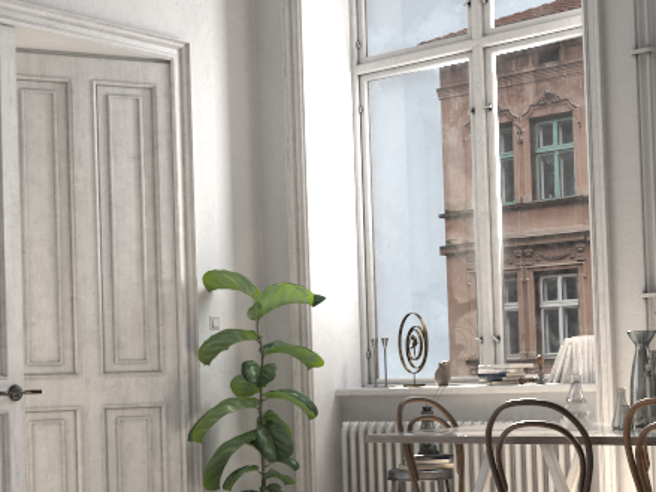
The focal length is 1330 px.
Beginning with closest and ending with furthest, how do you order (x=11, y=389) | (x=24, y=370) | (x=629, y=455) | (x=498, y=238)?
(x=629, y=455) < (x=11, y=389) < (x=24, y=370) < (x=498, y=238)

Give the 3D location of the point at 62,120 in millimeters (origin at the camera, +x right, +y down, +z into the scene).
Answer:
(-1442, -679, 7177)

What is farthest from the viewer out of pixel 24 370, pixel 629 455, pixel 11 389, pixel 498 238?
pixel 498 238

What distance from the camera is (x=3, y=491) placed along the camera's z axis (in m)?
6.34

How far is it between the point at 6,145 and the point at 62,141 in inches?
25.2

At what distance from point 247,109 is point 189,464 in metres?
2.15

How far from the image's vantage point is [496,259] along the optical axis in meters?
7.50

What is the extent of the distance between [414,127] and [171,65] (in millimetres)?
1493

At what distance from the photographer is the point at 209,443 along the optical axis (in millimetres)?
7449

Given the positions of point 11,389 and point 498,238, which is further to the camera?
point 498,238

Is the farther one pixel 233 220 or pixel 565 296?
pixel 233 220

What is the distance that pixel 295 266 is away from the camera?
7.74 meters

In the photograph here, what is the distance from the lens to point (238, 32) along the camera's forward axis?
7.96m

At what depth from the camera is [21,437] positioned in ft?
21.1

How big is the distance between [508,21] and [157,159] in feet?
6.90

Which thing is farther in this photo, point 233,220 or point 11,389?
point 233,220

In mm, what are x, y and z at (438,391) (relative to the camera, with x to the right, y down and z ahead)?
(611, 804, 7345)

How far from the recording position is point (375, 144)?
319 inches

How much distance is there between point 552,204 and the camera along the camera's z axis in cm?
733

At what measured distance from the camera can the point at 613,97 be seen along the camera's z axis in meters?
6.58

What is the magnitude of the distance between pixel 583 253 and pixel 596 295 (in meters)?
0.67

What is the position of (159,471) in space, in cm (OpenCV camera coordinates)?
(-93, 125, 723)

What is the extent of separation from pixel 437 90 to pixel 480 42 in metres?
0.39
